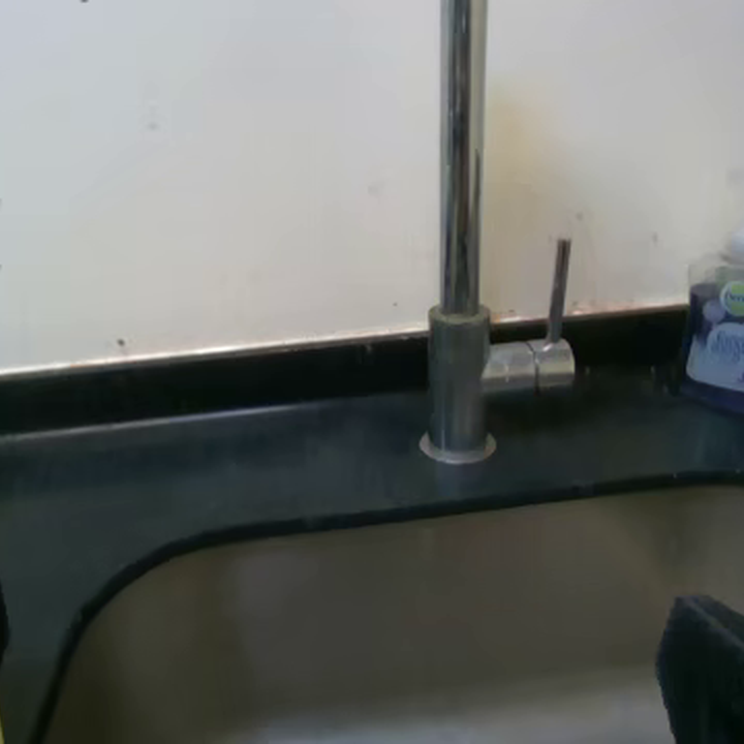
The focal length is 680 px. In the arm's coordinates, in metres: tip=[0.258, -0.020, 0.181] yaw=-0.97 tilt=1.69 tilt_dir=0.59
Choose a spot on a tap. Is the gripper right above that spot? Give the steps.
Tap: pixel (457, 230)
Going straight down, the gripper lands: below the picture
Offset right in the picture ≈ 0.051 m
Offset up in the picture ≈ 0.375 m
Picture right, in the arm's axes = (cos(yaw), sin(yaw)) = (cos(-0.97), sin(-0.97)) = (0.565, -0.825)
Picture up, in the arm's axes = (-sin(yaw), cos(yaw)) = (0.825, 0.565)
Move = offset right × picture right + offset up × picture up = 0.051 × (0.565, -0.825) + 0.375 × (0.825, 0.565) = (0.338, 0.170) m
Target = tip + move = (0.258, -0.020) + (0.338, 0.170) = (0.596, 0.150) m
Distance to move = √(0.338² + 0.170²) = 0.378 m
Lined up (within 0.02 m)? 0.378 ≥ 0.02, so no
